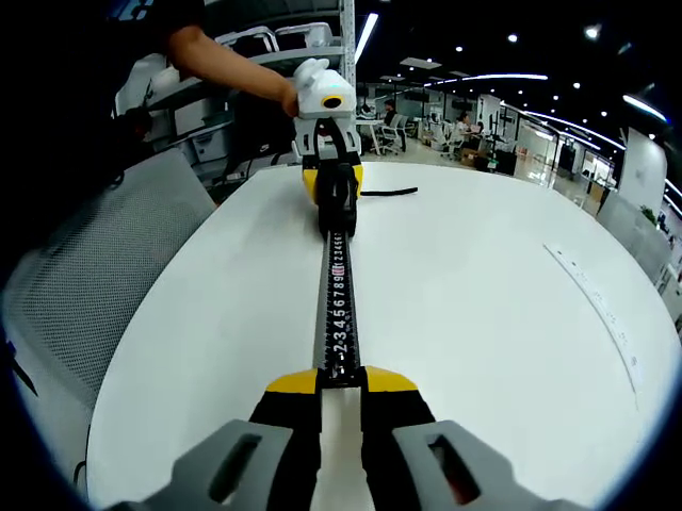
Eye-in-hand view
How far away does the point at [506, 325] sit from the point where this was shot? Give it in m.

0.162 metres

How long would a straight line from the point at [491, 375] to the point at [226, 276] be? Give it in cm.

27.0 centimetres

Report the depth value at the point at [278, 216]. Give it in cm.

33.4 centimetres

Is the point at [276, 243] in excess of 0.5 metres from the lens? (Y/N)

N

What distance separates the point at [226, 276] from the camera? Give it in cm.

22.5 centimetres

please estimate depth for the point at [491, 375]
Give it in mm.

128 millimetres

